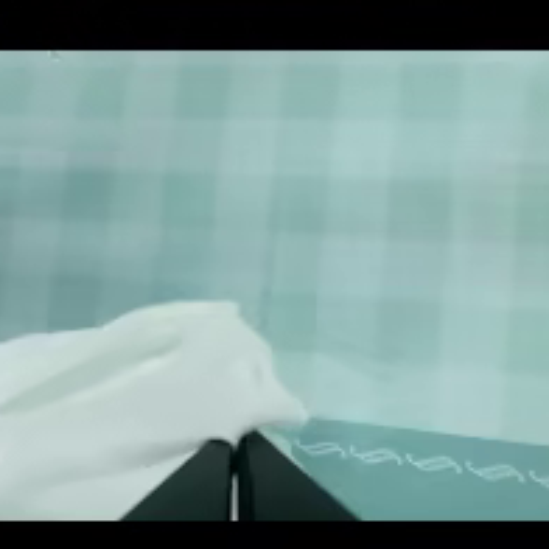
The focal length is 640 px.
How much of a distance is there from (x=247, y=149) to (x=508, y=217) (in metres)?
0.179

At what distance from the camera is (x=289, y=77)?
471 mm

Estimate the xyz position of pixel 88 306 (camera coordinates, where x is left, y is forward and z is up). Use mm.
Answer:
(136, 460, -23)

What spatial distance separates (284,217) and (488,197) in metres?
0.131

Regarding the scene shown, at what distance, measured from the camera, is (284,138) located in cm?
46.1

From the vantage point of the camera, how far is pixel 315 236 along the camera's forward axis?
1.440 feet

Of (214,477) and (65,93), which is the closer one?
(214,477)

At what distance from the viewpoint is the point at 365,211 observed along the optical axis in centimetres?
43.7

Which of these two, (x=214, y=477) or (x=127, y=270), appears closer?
(x=214, y=477)

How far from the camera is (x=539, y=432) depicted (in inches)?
15.21

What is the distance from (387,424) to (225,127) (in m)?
0.237

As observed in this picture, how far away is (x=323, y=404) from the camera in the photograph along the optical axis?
41.4 centimetres

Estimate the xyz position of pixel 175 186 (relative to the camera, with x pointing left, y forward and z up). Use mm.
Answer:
(72, 467, 64)

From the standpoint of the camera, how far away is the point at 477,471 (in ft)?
1.274

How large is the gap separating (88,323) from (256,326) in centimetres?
12.5

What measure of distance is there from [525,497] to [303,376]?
0.148 meters

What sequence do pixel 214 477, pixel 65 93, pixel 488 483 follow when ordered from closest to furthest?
pixel 214 477
pixel 488 483
pixel 65 93

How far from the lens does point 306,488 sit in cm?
14.5

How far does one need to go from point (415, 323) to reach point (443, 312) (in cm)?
1.8

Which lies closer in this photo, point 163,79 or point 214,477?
point 214,477

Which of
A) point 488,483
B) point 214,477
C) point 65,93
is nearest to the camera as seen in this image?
point 214,477

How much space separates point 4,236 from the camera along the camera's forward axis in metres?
0.487

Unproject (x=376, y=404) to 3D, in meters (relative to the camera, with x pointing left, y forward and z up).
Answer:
(-0.065, 0.407, -0.083)
